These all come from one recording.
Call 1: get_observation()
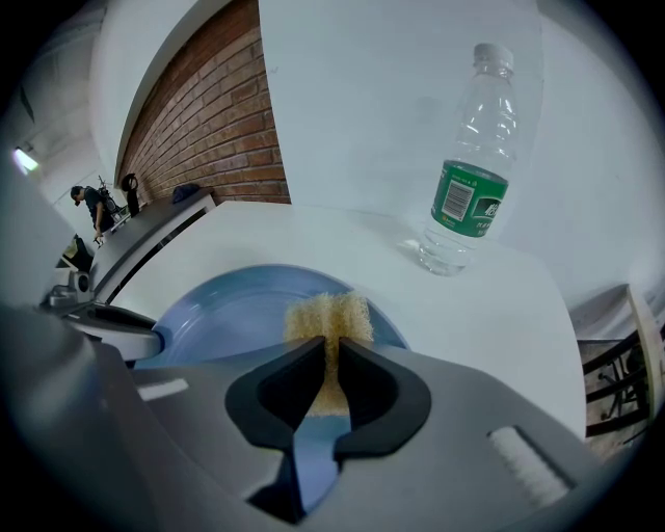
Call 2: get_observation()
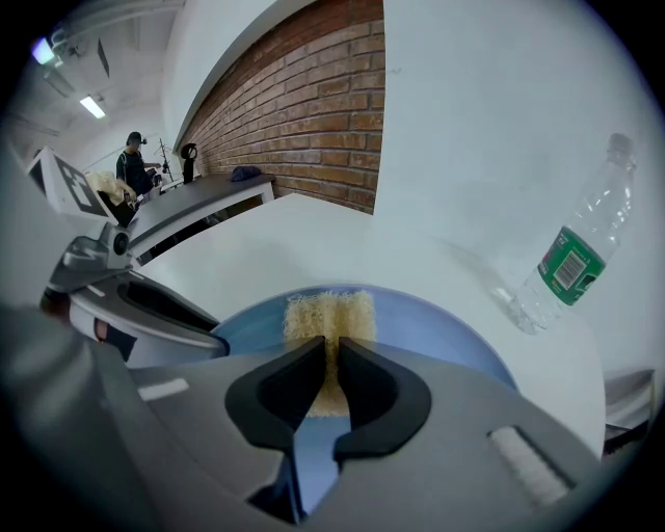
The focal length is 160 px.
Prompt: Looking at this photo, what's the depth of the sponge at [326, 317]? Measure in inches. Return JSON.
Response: {"answer_in": 5.0}

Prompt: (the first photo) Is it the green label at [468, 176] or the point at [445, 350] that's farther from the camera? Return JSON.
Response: {"answer": "point at [445, 350]"}

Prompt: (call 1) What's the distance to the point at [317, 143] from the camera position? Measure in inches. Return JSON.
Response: {"answer_in": 8.9}

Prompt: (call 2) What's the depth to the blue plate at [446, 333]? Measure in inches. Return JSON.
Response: {"answer_in": 4.0}

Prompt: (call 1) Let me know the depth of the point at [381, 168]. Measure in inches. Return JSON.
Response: {"answer_in": 8.6}

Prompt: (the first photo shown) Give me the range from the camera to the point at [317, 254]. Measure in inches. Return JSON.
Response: {"answer_in": 8.6}

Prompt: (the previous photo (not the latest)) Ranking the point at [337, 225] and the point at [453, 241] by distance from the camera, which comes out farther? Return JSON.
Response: {"answer": "point at [337, 225]"}

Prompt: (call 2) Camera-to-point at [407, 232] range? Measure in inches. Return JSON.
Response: {"answer_in": 10.4}

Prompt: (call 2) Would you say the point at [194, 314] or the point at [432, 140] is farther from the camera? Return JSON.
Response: {"answer": "point at [432, 140]"}

